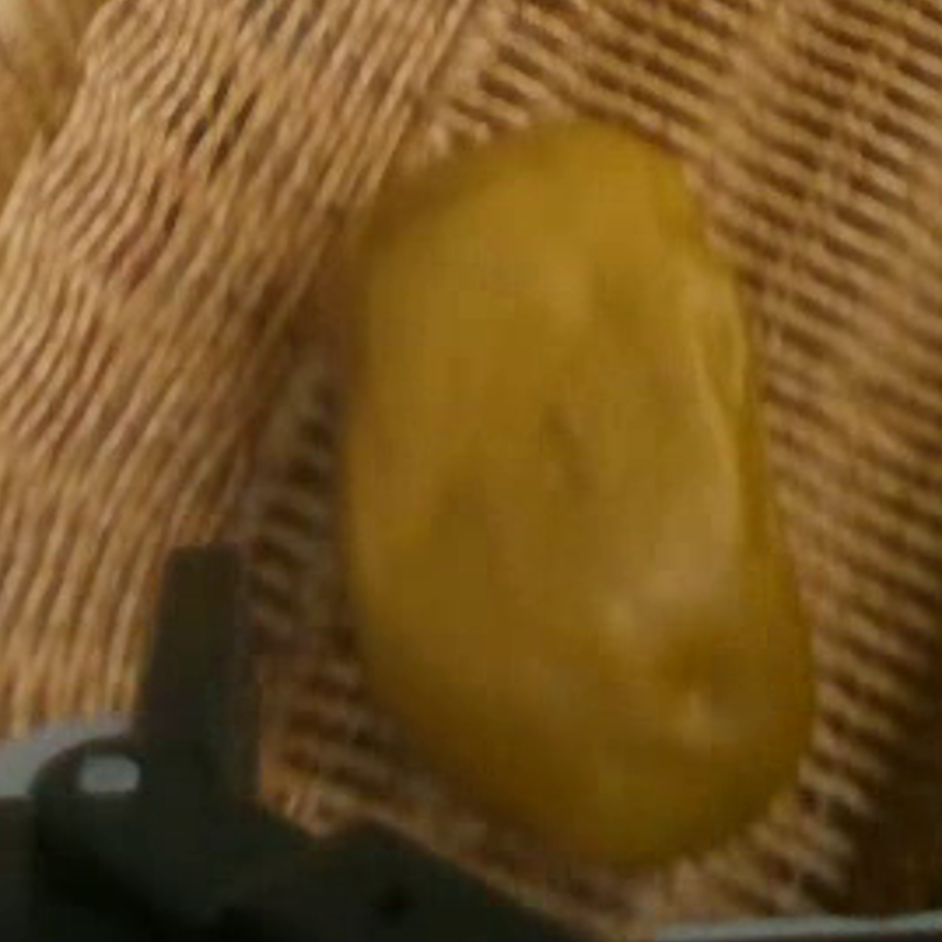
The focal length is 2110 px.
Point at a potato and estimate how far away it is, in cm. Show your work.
Location: (579, 478)
Edges: (485, 146), (628, 871)
Apparent span = √((628 − 485)² + (871 − 146)²) = 739 px
True span ≈ 8.9 cm
Depth = focal length × true span ÷ apparent span = 2110 × 8.9 ÷ 739 = 25.4 cm
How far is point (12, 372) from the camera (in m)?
0.269
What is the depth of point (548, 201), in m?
0.261
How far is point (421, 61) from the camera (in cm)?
31.6
